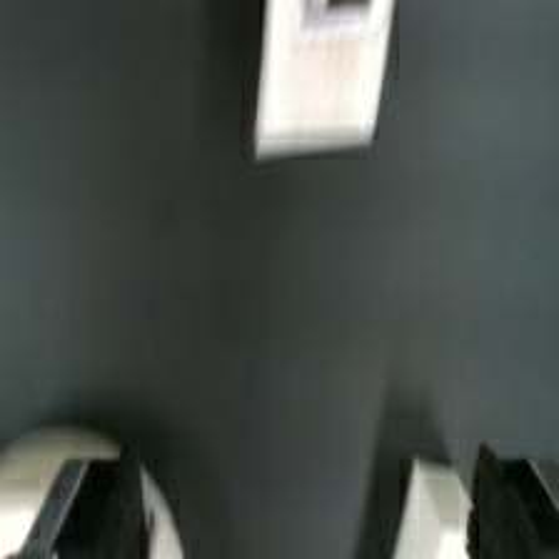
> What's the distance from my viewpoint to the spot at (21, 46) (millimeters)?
approx. 139 millimetres
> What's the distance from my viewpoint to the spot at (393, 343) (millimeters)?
approx. 172 millimetres
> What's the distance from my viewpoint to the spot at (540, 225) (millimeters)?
approx. 169 millimetres
